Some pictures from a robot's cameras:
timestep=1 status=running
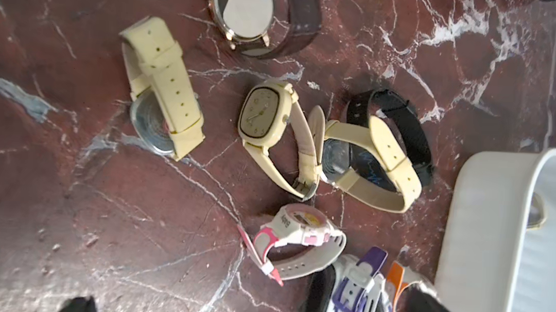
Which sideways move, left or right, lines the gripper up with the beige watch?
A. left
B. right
B
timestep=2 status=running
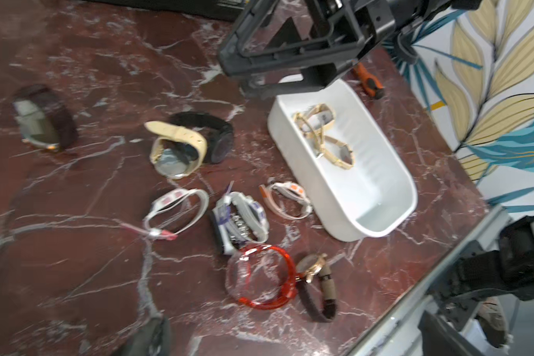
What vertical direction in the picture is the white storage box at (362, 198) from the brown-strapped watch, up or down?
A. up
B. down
A
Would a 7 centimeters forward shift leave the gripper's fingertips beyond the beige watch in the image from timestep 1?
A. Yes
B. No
B
